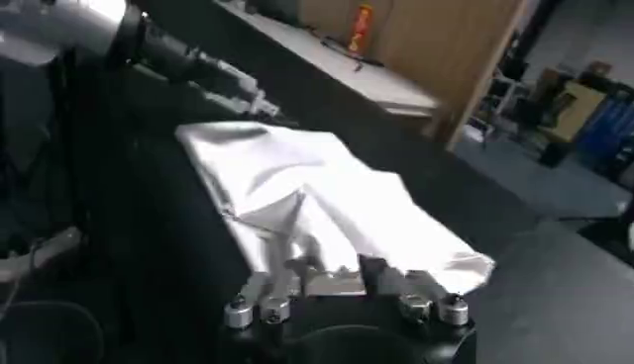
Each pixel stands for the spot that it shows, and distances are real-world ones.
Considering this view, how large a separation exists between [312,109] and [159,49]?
0.358m

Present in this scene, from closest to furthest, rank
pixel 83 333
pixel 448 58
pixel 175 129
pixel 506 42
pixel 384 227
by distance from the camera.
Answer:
pixel 384 227
pixel 175 129
pixel 83 333
pixel 506 42
pixel 448 58

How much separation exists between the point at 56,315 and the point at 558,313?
110.1 cm

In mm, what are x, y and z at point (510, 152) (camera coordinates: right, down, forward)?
(2671, -464, 4475)

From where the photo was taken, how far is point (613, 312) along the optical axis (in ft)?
1.217

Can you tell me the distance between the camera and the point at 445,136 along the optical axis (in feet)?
4.078

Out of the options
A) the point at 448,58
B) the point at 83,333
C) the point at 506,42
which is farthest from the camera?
the point at 448,58

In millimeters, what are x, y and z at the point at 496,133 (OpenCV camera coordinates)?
(2802, -838, 5066)

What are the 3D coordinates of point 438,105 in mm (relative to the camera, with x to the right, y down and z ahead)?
(455, -309, 1232)

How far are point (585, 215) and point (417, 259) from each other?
4080mm

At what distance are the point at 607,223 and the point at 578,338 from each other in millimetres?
1405

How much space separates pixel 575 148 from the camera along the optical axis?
5870 millimetres

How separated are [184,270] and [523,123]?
21.940 feet

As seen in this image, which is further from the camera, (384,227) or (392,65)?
(392,65)

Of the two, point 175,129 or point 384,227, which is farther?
point 175,129

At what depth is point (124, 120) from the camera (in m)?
0.371

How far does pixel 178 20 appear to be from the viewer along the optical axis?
938 mm

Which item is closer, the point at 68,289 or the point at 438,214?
the point at 438,214

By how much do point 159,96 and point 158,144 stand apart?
14.4cm

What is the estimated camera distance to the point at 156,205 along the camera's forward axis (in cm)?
27.7

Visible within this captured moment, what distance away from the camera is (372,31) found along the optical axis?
1.719 metres

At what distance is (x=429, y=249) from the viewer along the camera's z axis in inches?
13.06

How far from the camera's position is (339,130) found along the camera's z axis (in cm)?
58.3
